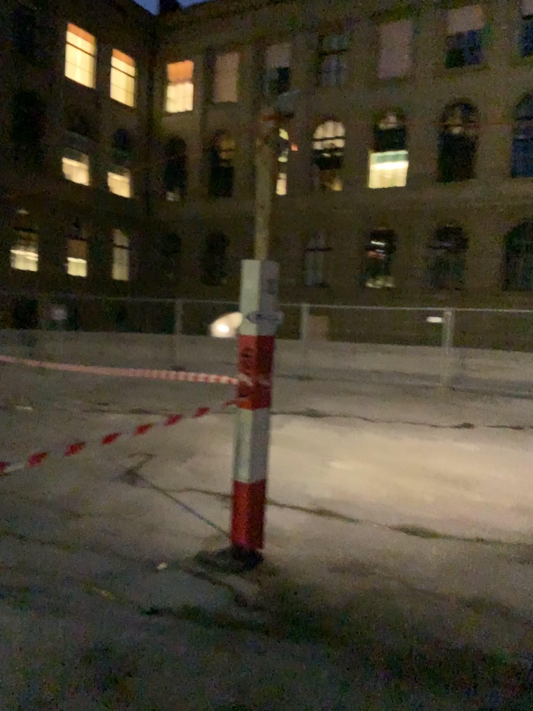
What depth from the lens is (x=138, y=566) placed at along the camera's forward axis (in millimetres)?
3766

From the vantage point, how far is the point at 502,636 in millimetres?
3152

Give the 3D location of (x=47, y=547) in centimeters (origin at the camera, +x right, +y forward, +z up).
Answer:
(-150, 408, -137)

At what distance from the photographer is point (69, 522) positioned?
4.56 meters

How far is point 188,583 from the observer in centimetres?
355

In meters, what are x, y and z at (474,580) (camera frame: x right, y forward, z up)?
(1.34, 3.82, -1.49)

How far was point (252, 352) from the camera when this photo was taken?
400 cm

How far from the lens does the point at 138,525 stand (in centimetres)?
454

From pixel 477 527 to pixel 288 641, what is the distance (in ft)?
7.22

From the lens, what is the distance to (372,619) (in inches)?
127

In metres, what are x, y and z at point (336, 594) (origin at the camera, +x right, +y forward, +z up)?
(0.43, 3.60, -1.49)

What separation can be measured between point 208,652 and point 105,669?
0.48 meters

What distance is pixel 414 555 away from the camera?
4.17 m

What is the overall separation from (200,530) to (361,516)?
130 centimetres

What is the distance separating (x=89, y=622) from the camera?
309 centimetres
